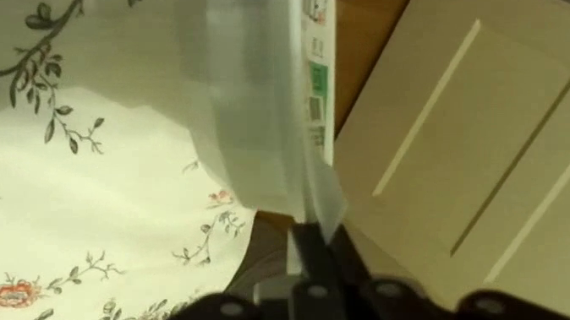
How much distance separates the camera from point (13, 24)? about 0.18 m
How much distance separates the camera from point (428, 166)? about 1.61 m
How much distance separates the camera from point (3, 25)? about 0.18 m
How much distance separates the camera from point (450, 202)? about 1.58 m
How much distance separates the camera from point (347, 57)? about 1.60 m
